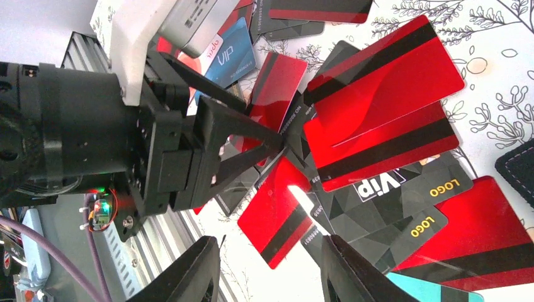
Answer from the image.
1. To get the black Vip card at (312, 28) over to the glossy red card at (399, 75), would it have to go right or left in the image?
right
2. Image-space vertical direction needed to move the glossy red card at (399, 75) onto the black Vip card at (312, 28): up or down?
up
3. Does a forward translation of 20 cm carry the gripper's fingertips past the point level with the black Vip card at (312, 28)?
yes
